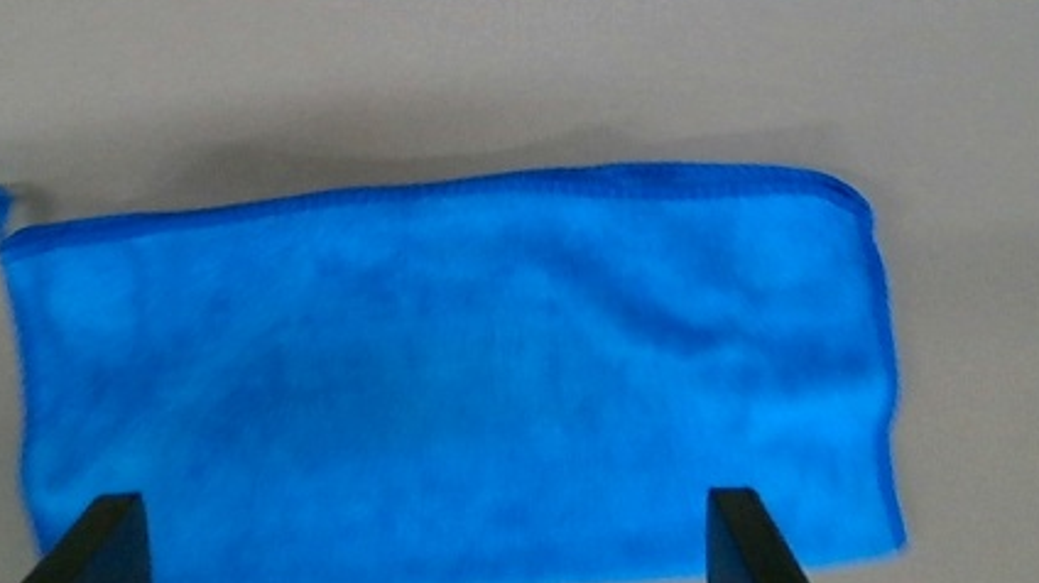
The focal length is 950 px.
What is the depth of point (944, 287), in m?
0.31
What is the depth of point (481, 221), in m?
0.31
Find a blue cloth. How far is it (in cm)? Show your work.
Location: (466, 385)
Opposite edges: (25, 402), (894, 373)
Size in the image = √((894 - 25)² + (402 - 373)²) = 869 px
True size ≈ 29.1 cm
Distance from the camera = focal length · true size / size in the image = 950 · 29.1 / 869 = 31.8 cm
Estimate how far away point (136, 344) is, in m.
0.32
